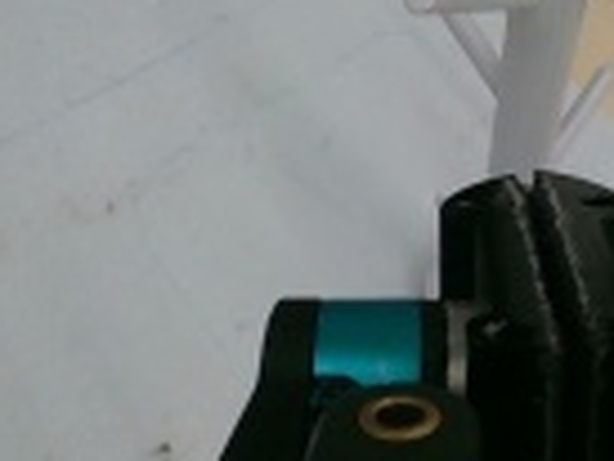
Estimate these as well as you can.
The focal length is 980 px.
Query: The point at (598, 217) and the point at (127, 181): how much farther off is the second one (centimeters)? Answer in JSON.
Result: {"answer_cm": 34.4}
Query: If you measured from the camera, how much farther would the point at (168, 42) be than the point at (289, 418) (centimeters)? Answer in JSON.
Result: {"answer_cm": 40.6}
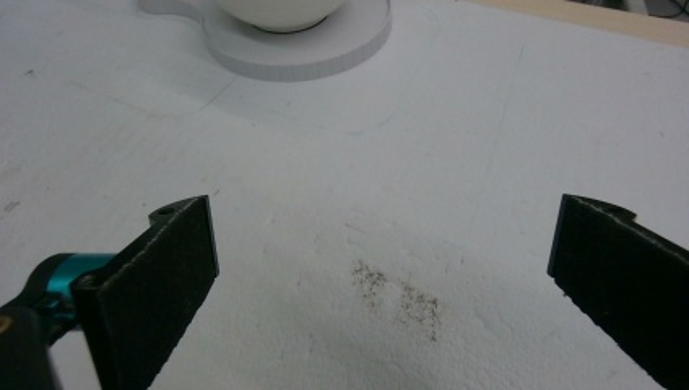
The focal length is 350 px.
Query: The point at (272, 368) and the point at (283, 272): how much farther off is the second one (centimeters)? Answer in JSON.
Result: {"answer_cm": 2.7}
